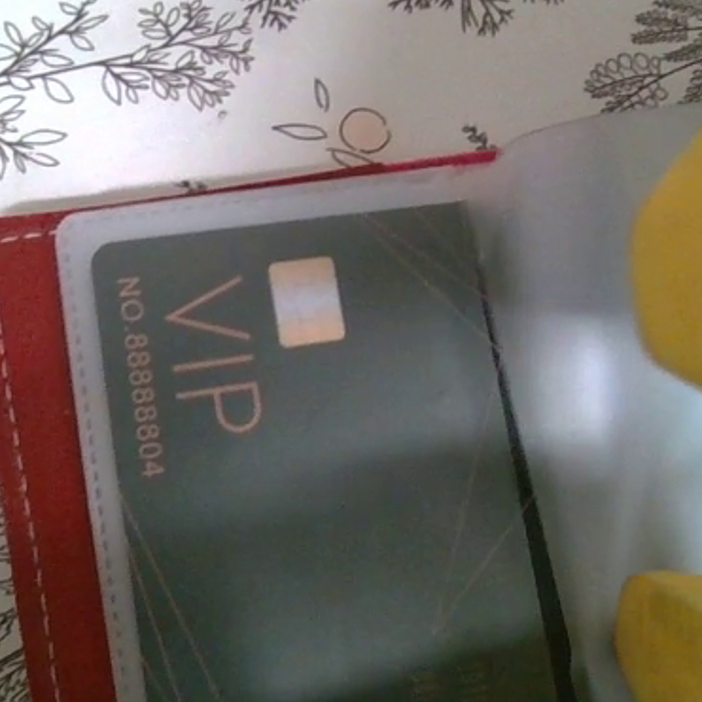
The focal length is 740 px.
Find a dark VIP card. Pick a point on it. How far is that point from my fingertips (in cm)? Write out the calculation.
Where the fingertips would meet: pixel (304, 604), depth: about 9.4 cm
Dark VIP card: pixel (341, 627), depth: about 8.9 cm
Forward = object depth - fingertip depth = 8.9 - 9.4 = -0.5 cm
Right of the fingertips: about 0.4 cm
Down from the fingertips: about 0.1 cm
Total distance = sqrt(forward^2 + right^2 + down^2) = sqrt((-0.5)^2 + 0.4^2 + 0.1^2) = 0.6 cm
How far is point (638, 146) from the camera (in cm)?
8.9
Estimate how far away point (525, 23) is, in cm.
11.5
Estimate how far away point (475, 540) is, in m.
0.09
